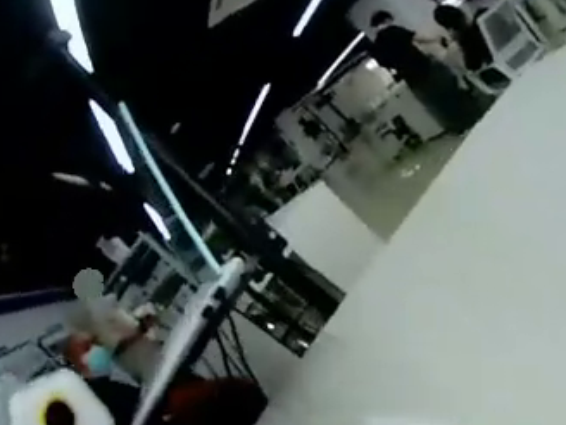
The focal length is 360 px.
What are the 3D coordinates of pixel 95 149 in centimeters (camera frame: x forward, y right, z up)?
(352.8, -207.6, 74.7)

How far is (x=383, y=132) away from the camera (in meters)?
4.65

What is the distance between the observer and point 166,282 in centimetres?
452.6

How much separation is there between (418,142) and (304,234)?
3.06 metres

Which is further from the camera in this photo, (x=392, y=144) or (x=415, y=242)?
(x=392, y=144)

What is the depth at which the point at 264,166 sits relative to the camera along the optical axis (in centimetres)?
559.9

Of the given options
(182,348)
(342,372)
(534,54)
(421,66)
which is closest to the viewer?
(342,372)

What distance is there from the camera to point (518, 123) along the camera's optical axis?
17.84 inches

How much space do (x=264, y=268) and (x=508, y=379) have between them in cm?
43.0

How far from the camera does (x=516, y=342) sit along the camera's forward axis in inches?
7.34

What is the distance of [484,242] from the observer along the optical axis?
30.7 cm

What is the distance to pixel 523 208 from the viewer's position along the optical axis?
0.955ft

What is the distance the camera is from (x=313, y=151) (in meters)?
5.57

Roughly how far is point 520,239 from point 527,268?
0.142ft

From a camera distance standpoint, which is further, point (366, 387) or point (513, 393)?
point (366, 387)

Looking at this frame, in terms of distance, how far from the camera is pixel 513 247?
0.861 feet

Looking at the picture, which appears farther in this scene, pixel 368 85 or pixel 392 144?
pixel 368 85

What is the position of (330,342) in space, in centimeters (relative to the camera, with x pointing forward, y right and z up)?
(42.0, 5.5, -15.9)

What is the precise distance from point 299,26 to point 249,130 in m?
1.75

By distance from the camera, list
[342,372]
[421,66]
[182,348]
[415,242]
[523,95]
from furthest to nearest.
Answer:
[421,66] → [523,95] → [415,242] → [182,348] → [342,372]

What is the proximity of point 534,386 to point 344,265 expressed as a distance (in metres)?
1.70

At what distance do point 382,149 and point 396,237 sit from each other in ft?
14.99

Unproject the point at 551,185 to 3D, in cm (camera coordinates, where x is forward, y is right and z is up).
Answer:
(27.6, 24.9, 3.7)
